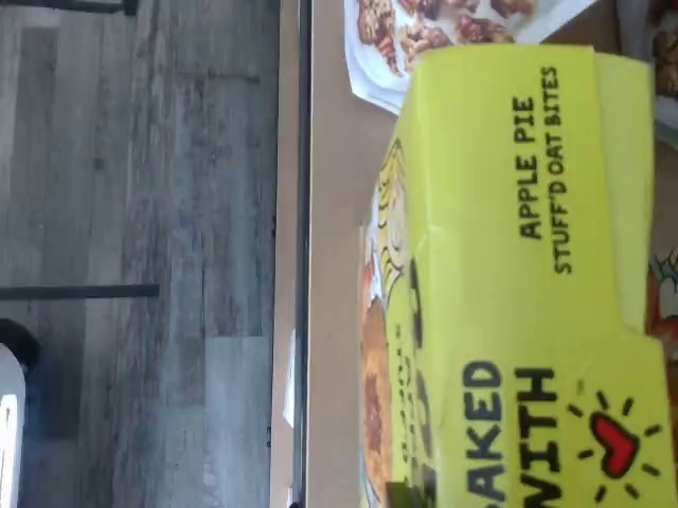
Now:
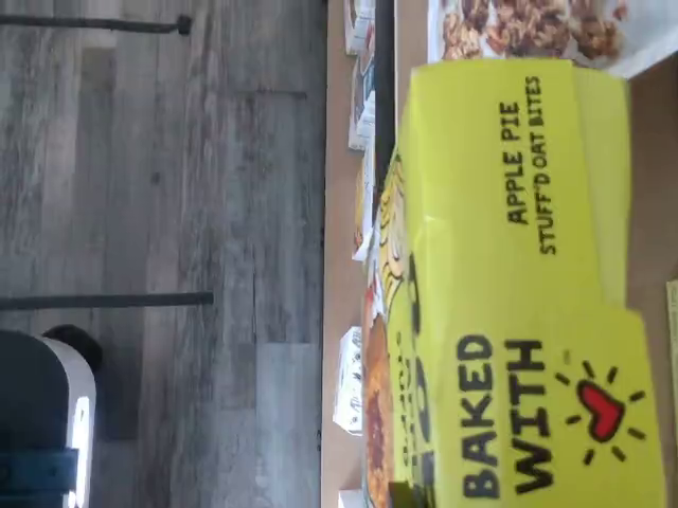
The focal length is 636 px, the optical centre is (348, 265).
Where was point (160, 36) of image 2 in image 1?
[105, 16]
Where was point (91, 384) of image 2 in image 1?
[20, 381]
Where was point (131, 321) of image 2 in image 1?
[72, 314]
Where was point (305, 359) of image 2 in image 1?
[256, 353]
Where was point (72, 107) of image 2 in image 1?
[10, 89]
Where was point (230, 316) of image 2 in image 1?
[177, 309]
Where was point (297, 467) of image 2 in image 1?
[246, 464]
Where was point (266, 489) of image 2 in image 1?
[214, 488]
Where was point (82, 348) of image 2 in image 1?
[13, 343]
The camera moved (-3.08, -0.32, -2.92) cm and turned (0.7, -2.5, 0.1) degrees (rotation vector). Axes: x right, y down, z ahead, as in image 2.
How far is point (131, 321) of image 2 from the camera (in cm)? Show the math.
In image 1: (72, 314)
Lens distortion: small
Corrected for the turn = (72, 314) rotated by (-0.7, 2.5, -0.1) degrees = (104, 321)
Parallax in x = 104 − 131 = -27 px
Pixels from centre = 104 − 348 = -244 px
Depth = (focal length × move right − pixels from centre × move ahead) / parallax = (636 × (-3.08) − (-244) × (-2.92)) / (-27) = (-1958.88 − 712.48) / (-27) = -2671.36 / (-27) = 98.9 cm
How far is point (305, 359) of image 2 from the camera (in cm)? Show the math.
In image 1: (256, 353)
Lens distortion: small
Corrected for the turn = (256, 353) rotated by (-0.7, 2.5, -0.1) degrees = (284, 361)
Parallax in x = 284 − 305 = -21 px
Pixels from centre = 284 − 348 = -64 px
Depth = (focal length × move right − pixels from centre × move ahead) / parallax = (636 × (-3.08) − (-64) × (-2.92)) / (-21) = (-1958.88 − 186.88) / (-21) = -2145.76 / (-21) = 102.2 cm
